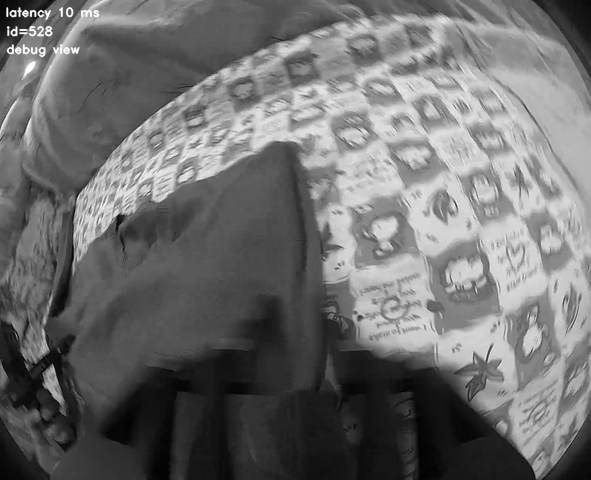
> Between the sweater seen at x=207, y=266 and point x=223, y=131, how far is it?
Around 7.1 inches.
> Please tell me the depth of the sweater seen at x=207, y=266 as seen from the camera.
It's 5.6 inches away.
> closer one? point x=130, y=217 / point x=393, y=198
Point x=393, y=198 is the nearer one.
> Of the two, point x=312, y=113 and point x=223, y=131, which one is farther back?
Point x=223, y=131 is deeper.
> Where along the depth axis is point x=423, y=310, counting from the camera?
Estimated at 3.7 inches.
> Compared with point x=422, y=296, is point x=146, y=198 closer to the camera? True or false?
False
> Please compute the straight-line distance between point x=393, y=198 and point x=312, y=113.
roughly 4.7 inches
